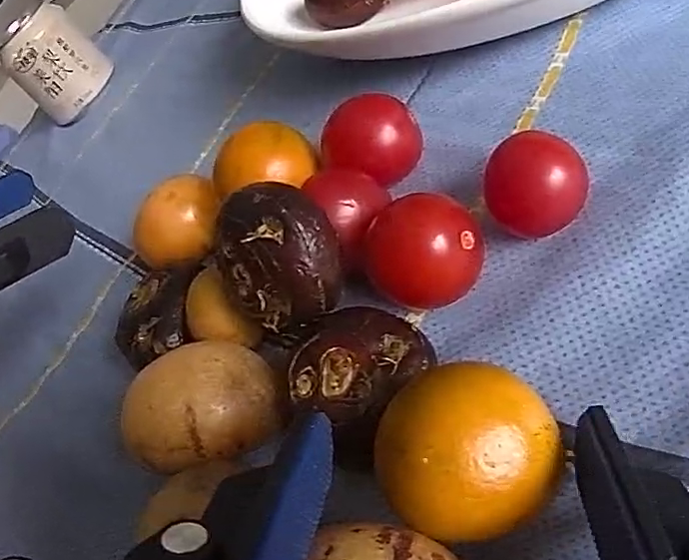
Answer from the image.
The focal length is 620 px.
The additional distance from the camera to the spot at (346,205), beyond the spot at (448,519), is 6.2 cm.
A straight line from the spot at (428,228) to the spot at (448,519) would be 7.0 cm long.
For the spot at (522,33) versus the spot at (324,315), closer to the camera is the spot at (324,315).
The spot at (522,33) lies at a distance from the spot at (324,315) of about 12.7 cm.
